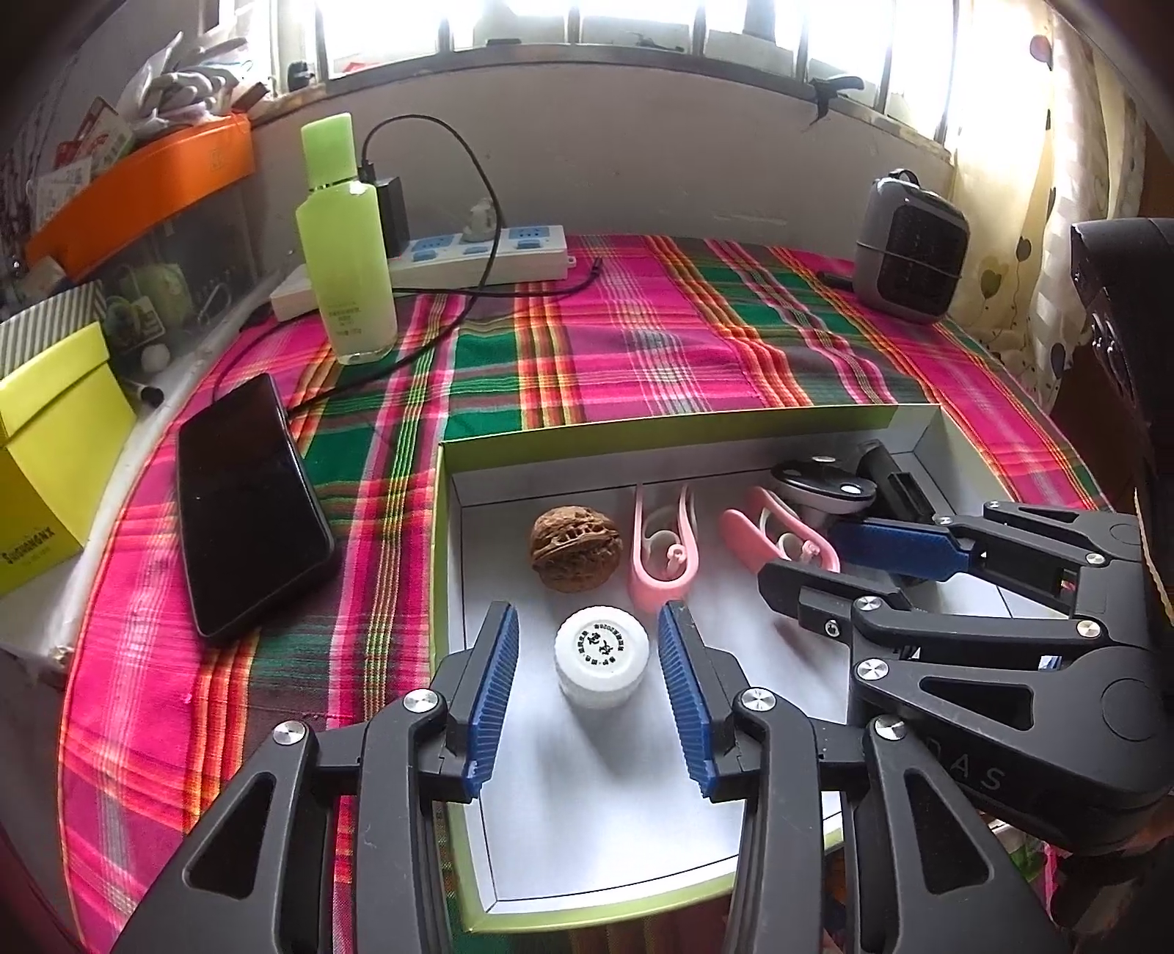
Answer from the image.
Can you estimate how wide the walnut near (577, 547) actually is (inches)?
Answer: About 1.2 in.
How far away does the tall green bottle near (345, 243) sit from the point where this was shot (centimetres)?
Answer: About 19.3 cm.
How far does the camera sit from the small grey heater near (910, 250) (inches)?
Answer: About 11.0 in.
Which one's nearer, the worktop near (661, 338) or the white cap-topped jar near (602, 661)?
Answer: The white cap-topped jar.
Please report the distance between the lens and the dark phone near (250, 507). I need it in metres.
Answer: About 0.161 m.
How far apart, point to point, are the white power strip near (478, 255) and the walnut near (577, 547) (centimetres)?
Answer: About 26.9 cm.
